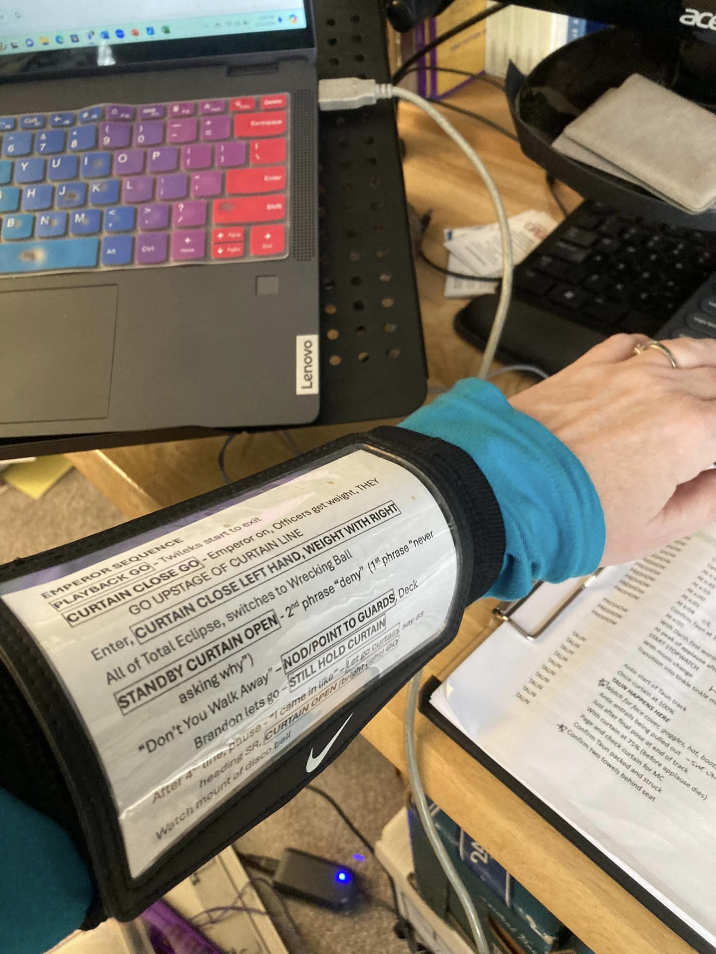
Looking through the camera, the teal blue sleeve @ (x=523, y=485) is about 35.0 cm away.
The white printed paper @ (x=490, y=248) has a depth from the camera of 54.0 cm.
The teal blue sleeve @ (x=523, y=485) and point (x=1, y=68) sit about 37.8 cm from each other.
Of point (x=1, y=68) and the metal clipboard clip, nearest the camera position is the metal clipboard clip.
